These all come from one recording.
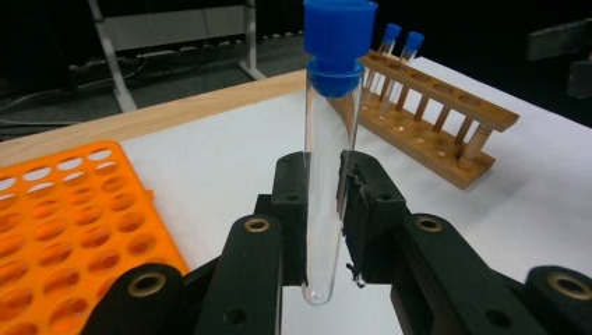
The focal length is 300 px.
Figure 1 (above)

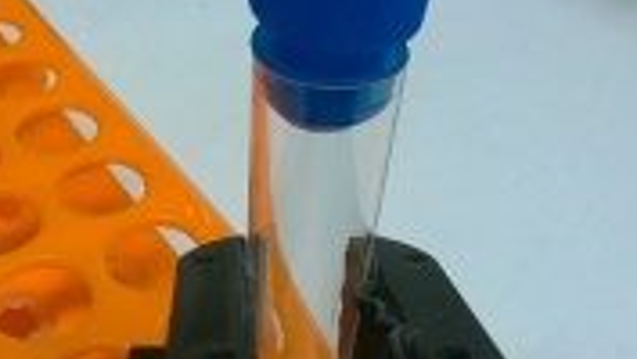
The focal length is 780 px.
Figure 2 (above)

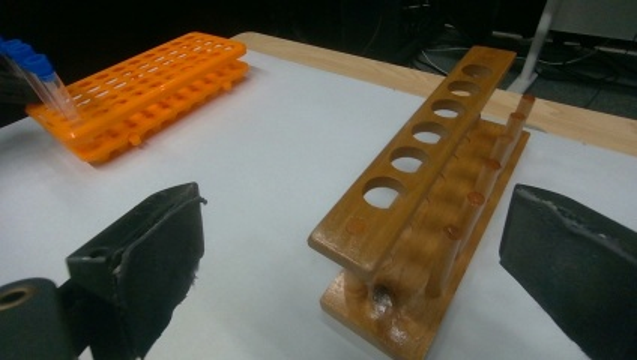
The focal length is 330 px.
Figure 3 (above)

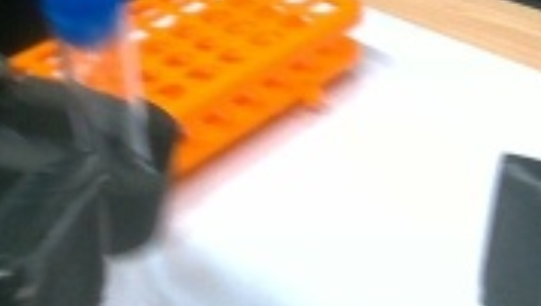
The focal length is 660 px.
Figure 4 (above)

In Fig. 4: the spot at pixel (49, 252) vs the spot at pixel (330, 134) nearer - the spot at pixel (49, 252)
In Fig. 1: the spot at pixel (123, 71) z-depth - 1.789 metres
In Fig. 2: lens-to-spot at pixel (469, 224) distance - 0.237 metres
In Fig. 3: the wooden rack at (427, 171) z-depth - 0.178 metres
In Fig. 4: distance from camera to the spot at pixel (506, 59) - 0.408 metres
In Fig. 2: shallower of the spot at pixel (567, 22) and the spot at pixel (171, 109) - the spot at pixel (171, 109)
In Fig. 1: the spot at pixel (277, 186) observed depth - 0.085 metres
